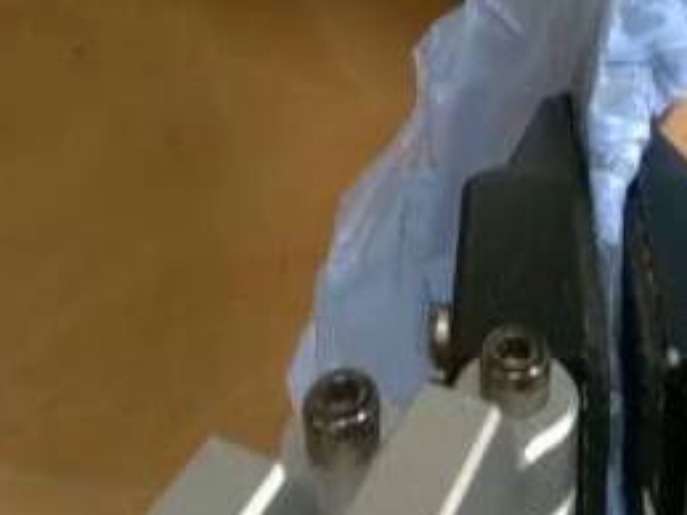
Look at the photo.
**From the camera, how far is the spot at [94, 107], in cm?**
99cm

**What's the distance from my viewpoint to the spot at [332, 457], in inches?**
4in

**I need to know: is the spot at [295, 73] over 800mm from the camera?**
Yes

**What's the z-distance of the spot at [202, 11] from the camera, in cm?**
106cm

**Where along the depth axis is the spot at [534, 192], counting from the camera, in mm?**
110mm

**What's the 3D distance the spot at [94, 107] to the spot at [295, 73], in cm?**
23cm

